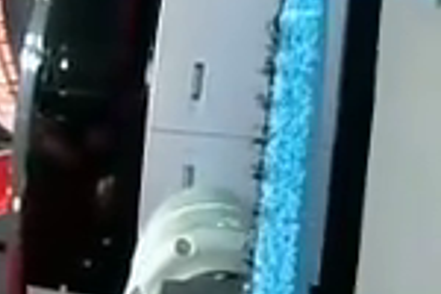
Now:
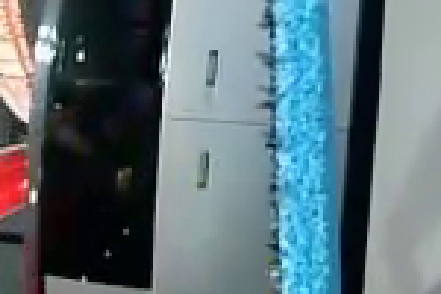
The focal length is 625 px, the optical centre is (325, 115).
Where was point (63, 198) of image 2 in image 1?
[45, 207]
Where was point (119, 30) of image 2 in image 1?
[104, 41]
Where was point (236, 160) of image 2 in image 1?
[220, 174]
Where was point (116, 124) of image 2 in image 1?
[100, 135]
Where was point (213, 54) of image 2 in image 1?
[199, 67]
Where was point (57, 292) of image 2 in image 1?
out of view
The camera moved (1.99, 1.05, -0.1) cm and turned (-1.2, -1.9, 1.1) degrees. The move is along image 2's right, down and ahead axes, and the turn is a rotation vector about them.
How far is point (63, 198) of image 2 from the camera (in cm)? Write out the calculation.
Same point in image 1: (45, 207)
Lens distortion: too large to triangulate
Depth by eye ≈ 254.7 cm
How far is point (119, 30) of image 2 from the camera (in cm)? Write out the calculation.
Same point in image 1: (104, 41)
Lens distortion: too large to triangulate
Depth by eye ≈ 254.7 cm
